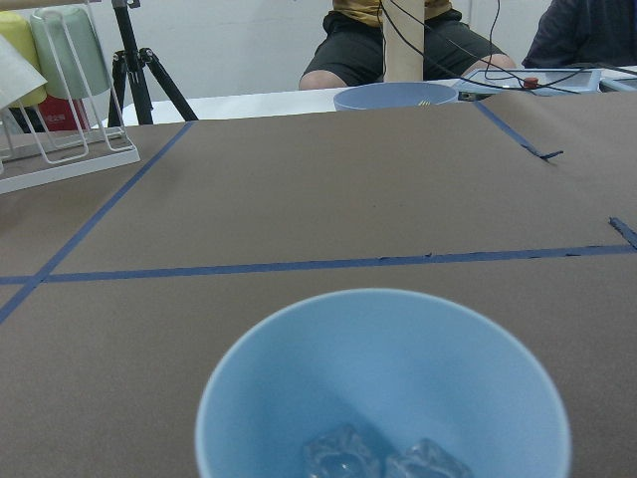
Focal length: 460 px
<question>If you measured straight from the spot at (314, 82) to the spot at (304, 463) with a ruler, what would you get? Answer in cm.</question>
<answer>I'd say 125.8cm.</answer>
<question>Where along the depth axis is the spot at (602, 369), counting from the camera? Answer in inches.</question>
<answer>8.4in, roughly.</answer>
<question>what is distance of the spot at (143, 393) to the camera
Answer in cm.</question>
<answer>Its depth is about 22.3cm.</answer>
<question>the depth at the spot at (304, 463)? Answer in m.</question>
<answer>0.179m from the camera.</answer>
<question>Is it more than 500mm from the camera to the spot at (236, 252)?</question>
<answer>no</answer>
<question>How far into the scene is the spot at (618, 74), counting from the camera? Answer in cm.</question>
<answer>Estimated at 107.9cm.</answer>
